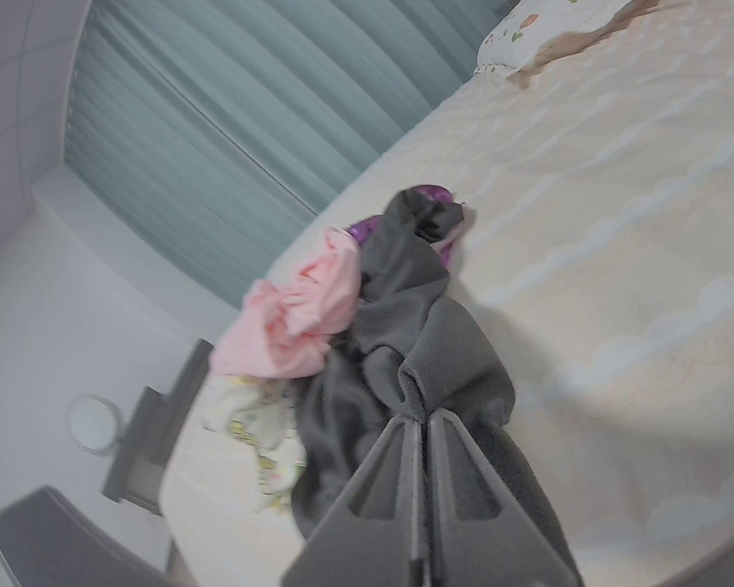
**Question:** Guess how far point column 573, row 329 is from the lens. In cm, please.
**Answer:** 11.8 centimetres

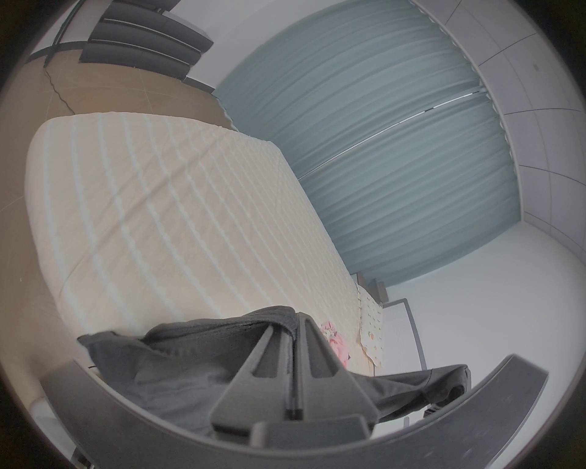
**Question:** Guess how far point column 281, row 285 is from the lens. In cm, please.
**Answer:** 57.2 centimetres

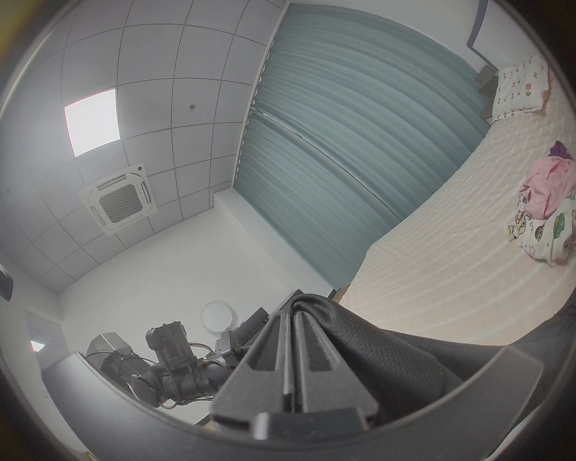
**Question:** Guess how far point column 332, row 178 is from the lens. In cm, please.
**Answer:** 175.7 centimetres

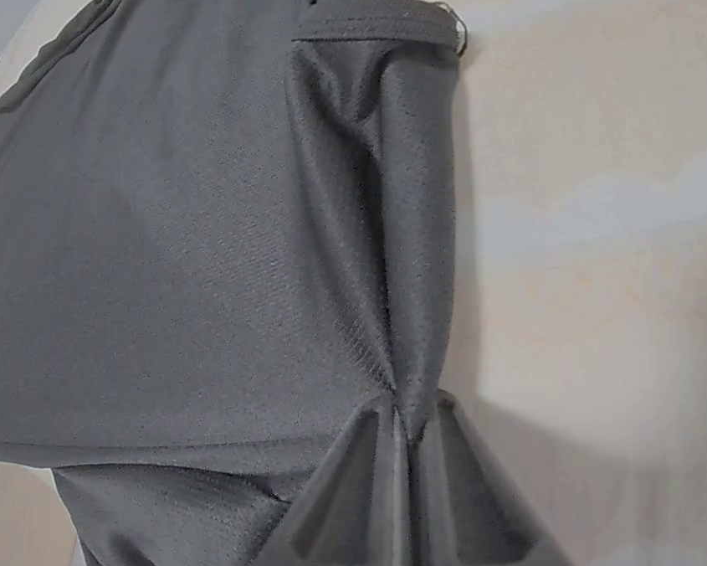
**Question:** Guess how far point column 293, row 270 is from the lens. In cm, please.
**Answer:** 11.9 centimetres

